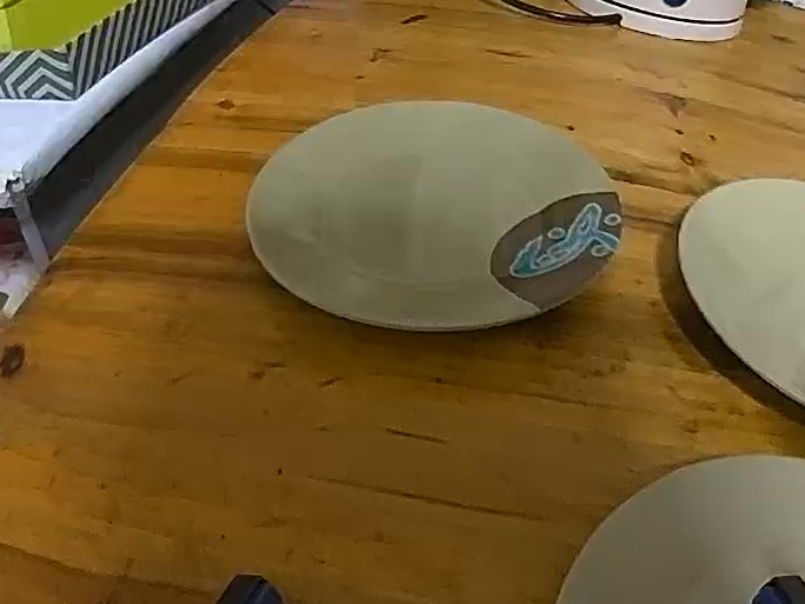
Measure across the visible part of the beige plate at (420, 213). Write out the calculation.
True size ~ 14.8 cm
Edge pixels: (246, 216), (620, 216)
Size in pixels = 620 - 246 = 374 px
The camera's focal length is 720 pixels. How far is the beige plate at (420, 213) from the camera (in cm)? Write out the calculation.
Depth = focal length * true size / size in pixels = 720 * 14.8 / 374 = 28.5 cm
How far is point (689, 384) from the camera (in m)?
0.26
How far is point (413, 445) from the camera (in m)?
0.23
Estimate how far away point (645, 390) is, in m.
0.25
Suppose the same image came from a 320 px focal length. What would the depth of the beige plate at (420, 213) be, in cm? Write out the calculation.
Depth = focal length * true size / size in pixels = 320 * 14.8 / 374 = 12.7 cm
